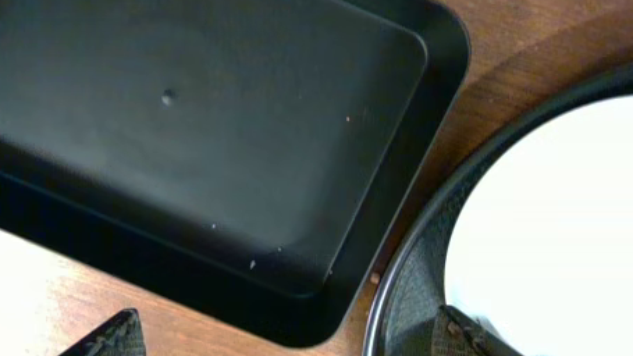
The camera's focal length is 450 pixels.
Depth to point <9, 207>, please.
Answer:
25 cm
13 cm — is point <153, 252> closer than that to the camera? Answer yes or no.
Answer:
no
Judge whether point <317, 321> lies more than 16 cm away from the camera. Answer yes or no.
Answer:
yes
